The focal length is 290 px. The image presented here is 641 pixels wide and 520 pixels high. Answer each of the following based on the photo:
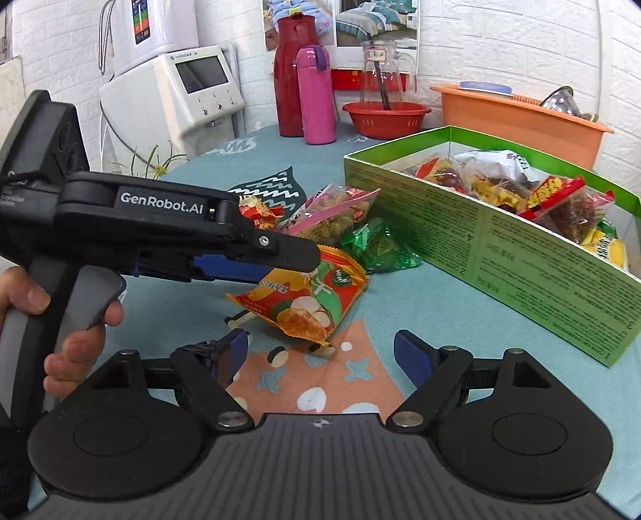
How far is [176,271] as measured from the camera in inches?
6.97

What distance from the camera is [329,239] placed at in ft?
0.785

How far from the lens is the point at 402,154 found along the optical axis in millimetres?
302

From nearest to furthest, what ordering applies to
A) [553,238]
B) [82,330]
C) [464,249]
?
[82,330], [553,238], [464,249]

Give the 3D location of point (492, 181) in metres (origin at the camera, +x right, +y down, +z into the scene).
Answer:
(0.148, -0.069, 0.224)

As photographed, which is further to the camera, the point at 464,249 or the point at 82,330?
the point at 464,249

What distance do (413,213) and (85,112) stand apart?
3.599 feet

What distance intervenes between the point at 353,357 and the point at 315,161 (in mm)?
359

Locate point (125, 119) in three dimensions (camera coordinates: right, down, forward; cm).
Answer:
(-58.0, -41.4, 66.9)

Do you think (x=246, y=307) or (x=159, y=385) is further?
(x=246, y=307)

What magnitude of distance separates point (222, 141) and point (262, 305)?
0.742 metres

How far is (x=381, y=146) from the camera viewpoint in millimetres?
276

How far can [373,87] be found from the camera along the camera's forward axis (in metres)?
0.535

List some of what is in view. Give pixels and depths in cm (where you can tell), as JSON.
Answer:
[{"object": "green box", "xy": [500, 248], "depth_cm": 17.0}, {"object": "green packet", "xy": [376, 244], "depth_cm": 21.3}, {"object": "red basin", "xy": [384, 118], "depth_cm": 49.5}, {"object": "red flask", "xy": [292, 72]}, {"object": "orange tub", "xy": [517, 116], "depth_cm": 31.8}, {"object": "pink bottle", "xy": [316, 95], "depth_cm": 48.2}]

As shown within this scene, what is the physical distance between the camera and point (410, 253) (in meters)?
0.228

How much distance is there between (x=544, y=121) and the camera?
0.975ft

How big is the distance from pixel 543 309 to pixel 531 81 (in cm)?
58.5

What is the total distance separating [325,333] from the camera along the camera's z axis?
16.3 centimetres
